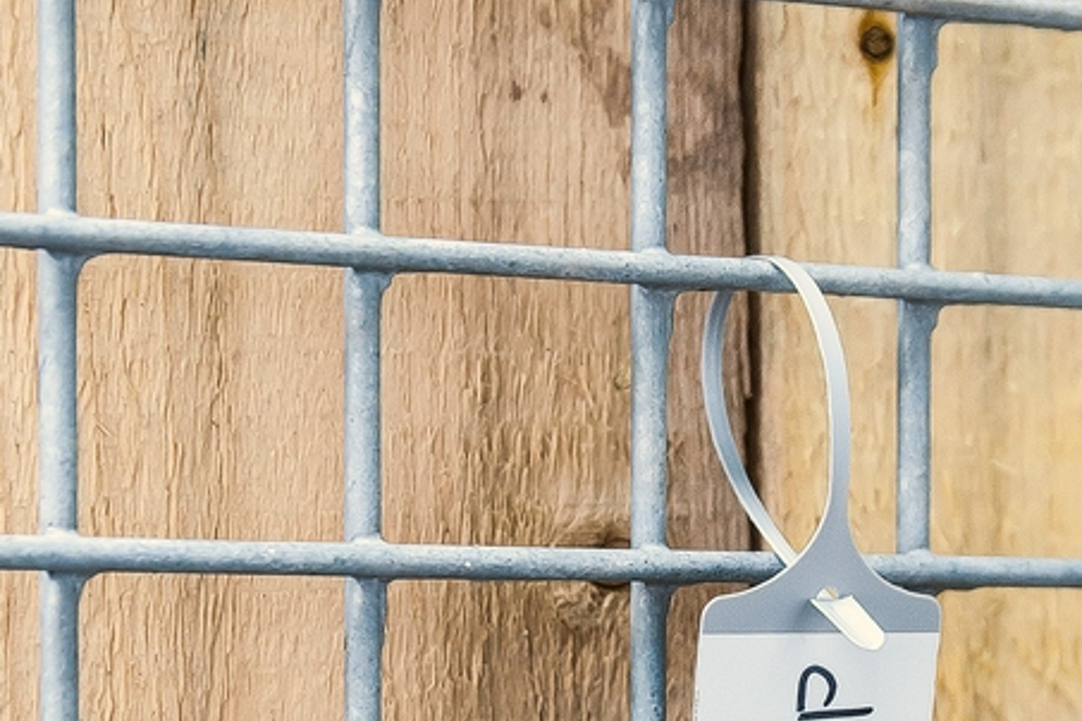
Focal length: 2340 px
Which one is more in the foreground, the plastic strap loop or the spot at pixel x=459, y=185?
The plastic strap loop.
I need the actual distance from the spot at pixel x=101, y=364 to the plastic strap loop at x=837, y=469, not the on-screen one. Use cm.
Roughly 15.0 centimeters.
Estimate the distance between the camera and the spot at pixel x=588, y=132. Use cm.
Roughly 46.3 centimeters.
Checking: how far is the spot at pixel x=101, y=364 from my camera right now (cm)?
Roughly 44.2 centimeters.
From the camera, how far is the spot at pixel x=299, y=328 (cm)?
Roughly 45.1 centimeters.
